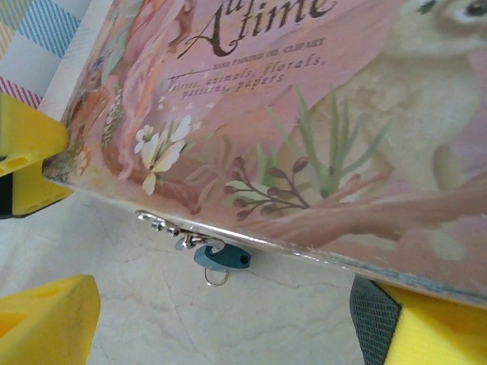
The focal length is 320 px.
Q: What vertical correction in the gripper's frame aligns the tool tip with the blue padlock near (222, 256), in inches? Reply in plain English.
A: In the gripper's own frame, the vertical correction needed to align with the blue padlock near (222, 256) is 1.7 inches down.
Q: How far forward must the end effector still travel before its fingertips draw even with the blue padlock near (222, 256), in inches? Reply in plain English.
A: The gripper's remaining advance to be level with the blue padlock near (222, 256) is 2.4 inches.
